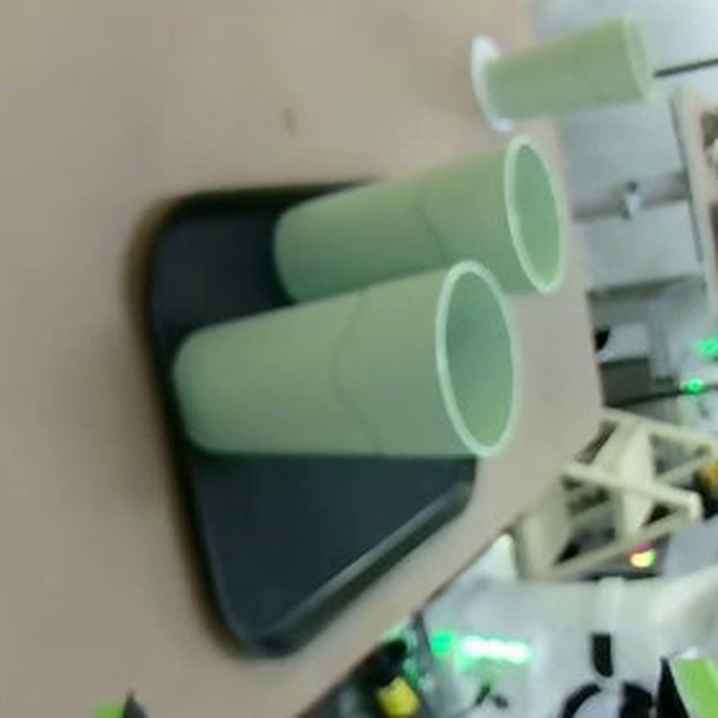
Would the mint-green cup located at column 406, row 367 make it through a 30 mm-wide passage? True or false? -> false
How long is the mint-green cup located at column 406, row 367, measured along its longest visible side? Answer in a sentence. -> Measured end to end, the mint-green cup located at column 406, row 367 is approximately 172 mm.
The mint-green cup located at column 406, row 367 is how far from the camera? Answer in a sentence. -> The camera's distance to the mint-green cup located at column 406, row 367 comes out to 388 mm.
